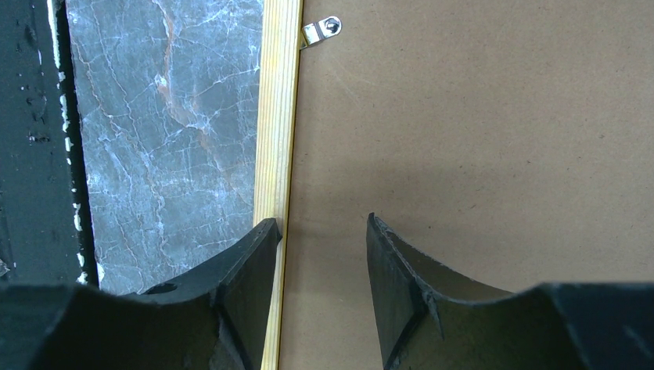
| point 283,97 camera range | 5.7 inches |
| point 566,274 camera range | 6.5 inches |
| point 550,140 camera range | 6.0 inches |
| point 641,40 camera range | 5.6 inches |
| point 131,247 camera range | 7.1 inches |
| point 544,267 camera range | 6.5 inches |
